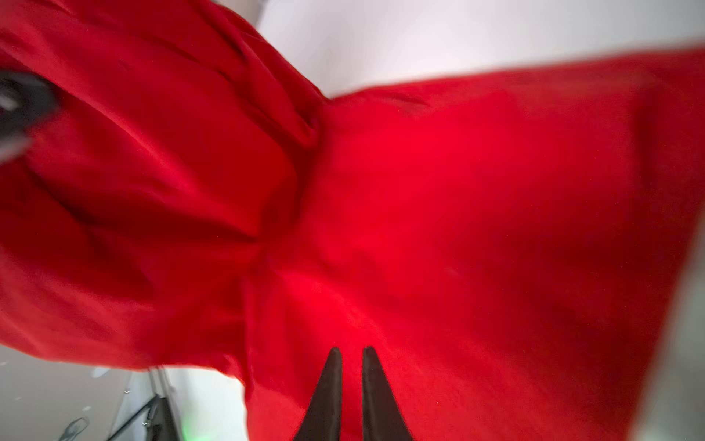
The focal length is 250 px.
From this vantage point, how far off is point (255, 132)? approx. 196 mm
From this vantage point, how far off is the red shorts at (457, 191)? approx. 169 mm
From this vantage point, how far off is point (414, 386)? approx. 155 mm
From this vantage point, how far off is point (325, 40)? approx. 330 mm
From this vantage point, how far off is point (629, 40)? approx. 130 mm
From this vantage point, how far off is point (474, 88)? approx. 179 mm
